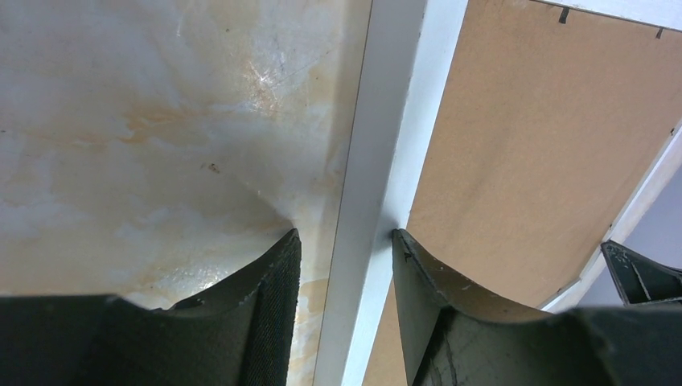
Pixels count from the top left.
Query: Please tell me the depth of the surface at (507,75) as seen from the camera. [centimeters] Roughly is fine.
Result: 17 cm
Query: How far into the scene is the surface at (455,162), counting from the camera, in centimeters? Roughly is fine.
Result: 18 cm
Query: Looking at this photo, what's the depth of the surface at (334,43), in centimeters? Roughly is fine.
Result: 12 cm
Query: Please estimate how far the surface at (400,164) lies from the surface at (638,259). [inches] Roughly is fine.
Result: 19 in
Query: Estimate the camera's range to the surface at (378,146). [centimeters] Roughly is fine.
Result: 13 cm
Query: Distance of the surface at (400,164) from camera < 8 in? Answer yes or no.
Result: yes
